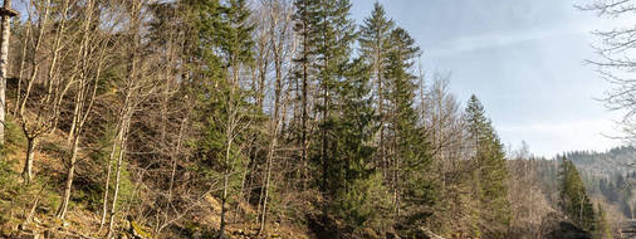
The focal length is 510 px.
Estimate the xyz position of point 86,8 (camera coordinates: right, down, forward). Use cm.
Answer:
(-798, -382, 1805)

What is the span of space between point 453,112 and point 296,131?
18852mm

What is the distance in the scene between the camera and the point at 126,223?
60.2ft

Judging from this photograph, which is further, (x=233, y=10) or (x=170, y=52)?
(x=233, y=10)

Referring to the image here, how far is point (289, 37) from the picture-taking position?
1079 inches

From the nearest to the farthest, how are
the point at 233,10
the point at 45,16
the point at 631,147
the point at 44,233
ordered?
the point at 631,147 < the point at 44,233 < the point at 45,16 < the point at 233,10

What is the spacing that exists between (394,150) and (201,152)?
51.7ft

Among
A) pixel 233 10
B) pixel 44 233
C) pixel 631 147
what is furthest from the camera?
pixel 233 10

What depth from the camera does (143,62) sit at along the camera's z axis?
19.4m

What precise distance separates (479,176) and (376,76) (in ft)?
52.3

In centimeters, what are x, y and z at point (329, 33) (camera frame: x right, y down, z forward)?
(80, -560, 3374)

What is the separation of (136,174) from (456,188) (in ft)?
79.4

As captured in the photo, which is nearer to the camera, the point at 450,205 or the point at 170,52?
the point at 170,52

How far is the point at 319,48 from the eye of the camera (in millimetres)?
33405

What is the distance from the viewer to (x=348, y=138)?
3002 centimetres

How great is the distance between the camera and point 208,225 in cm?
2196

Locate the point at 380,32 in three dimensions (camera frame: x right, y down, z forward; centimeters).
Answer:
(474, -660, 3912)

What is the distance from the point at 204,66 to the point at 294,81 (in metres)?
8.39

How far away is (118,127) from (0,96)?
11.9 feet

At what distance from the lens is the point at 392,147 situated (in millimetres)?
35738

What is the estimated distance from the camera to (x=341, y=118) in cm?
3132

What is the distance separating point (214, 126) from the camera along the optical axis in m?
23.3

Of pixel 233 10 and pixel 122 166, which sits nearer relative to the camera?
pixel 122 166
